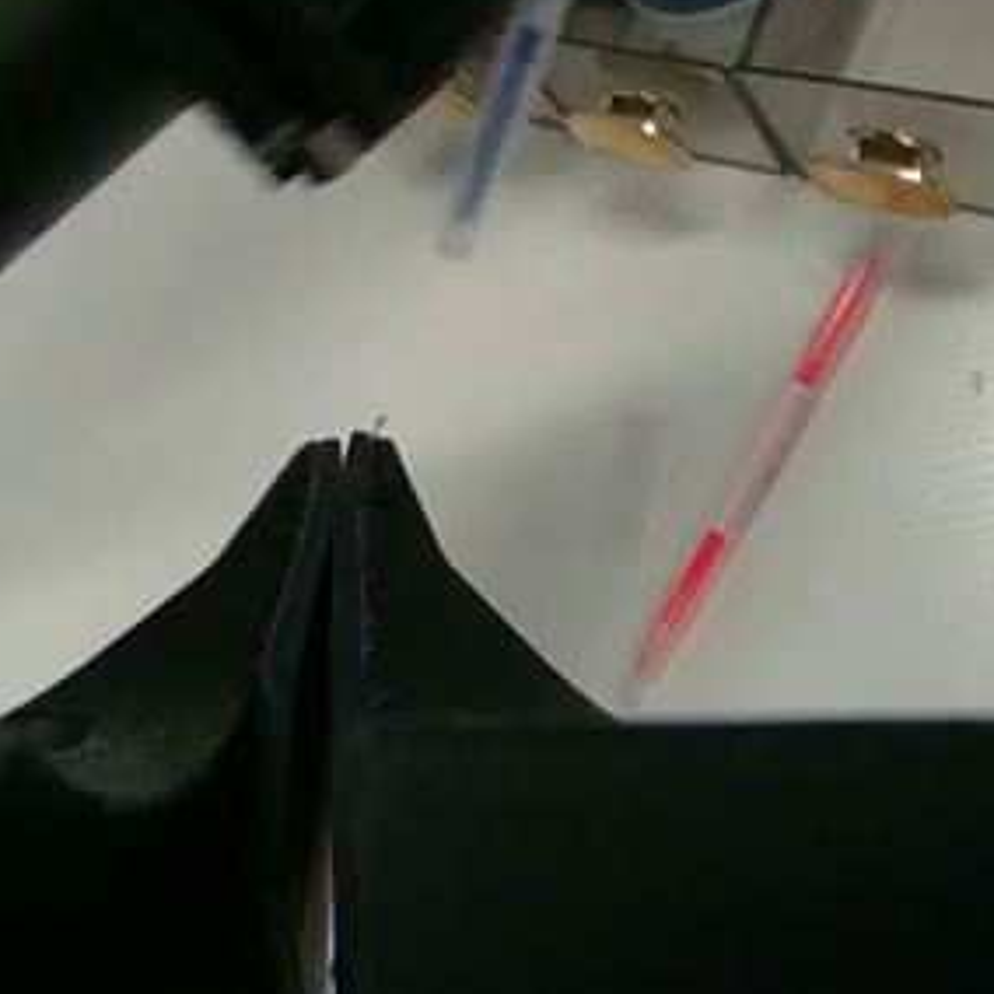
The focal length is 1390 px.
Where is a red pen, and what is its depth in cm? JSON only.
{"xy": [845, 320], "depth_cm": 39.8}
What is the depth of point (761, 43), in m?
0.386
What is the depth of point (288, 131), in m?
0.243
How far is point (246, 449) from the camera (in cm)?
49.8
